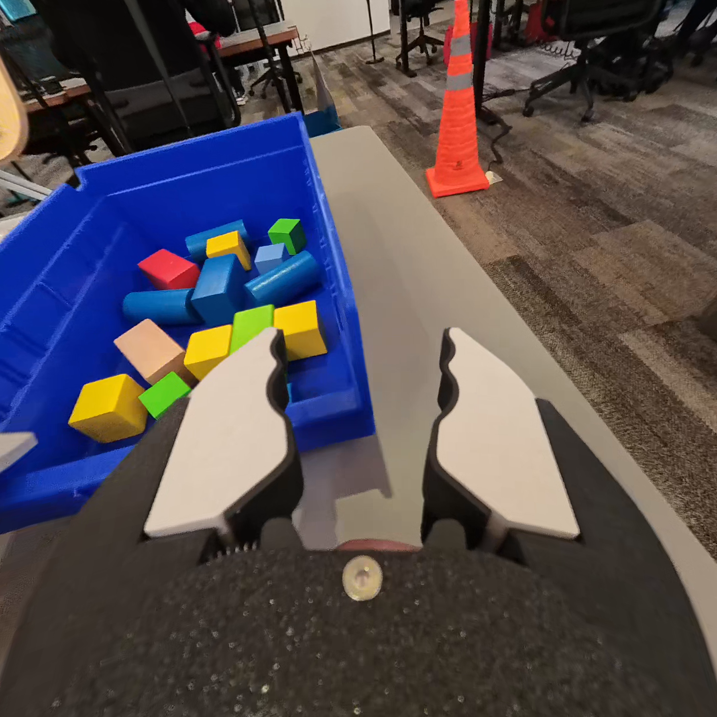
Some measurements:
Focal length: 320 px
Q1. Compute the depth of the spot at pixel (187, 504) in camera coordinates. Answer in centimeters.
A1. Around 6.4 cm.

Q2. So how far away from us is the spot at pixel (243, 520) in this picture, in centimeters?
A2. About 6.5 cm.

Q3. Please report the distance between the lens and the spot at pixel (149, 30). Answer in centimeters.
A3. Roughly 120.4 cm.

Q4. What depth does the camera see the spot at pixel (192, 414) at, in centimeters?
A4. Looks like 8.5 cm.

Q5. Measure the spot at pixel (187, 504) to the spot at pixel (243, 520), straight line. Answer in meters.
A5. ~0.011 m

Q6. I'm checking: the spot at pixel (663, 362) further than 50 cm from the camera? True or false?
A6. True.

